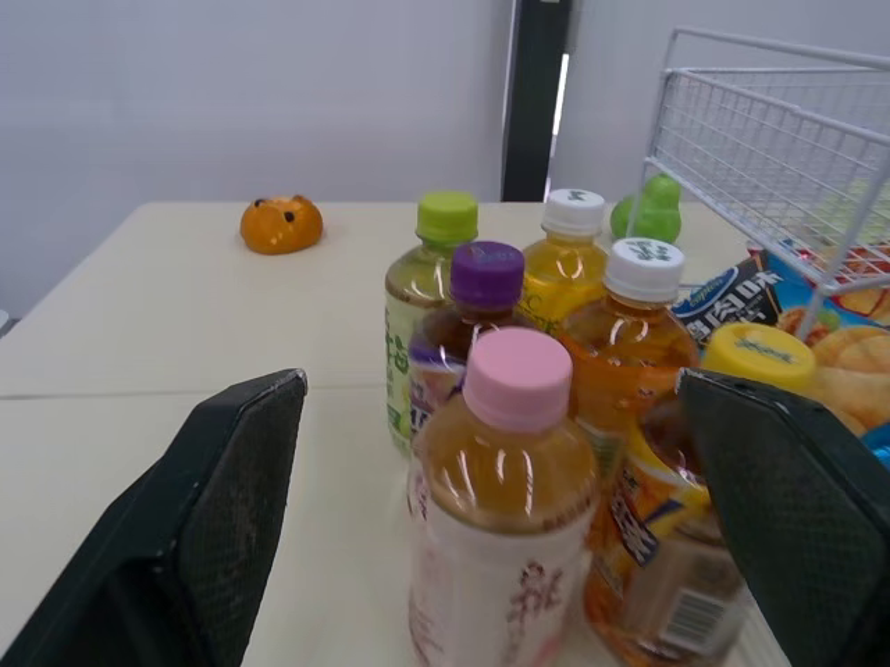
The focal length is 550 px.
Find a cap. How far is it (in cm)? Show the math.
Pixel: (518, 381)
Edges: (466, 374), (570, 386)
Size in the image = sqrt((570 - 466)**2 + (386 - 374)**2) = 105 px
Actual size ~ 3.1 cm
Depth = focal length * actual size / size in the image = 550 * 3.1 / 105 = 16.2 cm
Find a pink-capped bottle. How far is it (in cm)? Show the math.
Pixel: (508, 480)
Edges: (417, 494), (591, 503)
Size in the image = sqrt((591 - 417)**2 + (503 - 494)**2) = 174 px
Actual size ~ 5.5 cm
Depth = focal length * actual size / size in the image = 550 * 5.5 / 174 = 17.4 cm
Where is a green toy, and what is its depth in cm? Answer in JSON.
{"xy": [659, 223], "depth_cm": 57.1}
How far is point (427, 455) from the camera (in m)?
0.177
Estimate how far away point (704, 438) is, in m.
0.094
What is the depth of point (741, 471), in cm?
8.2
